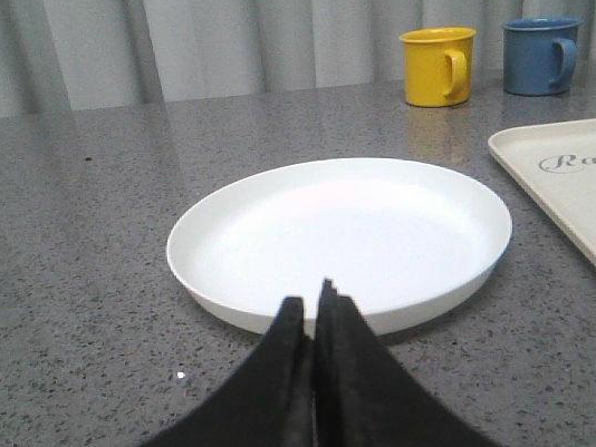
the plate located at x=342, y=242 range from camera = 32 centimetres.
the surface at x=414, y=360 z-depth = 22 centimetres.
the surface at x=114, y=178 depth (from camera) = 47 centimetres.
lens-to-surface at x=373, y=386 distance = 8 centimetres.
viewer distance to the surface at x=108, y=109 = 72 centimetres.
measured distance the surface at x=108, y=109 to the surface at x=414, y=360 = 61 centimetres.
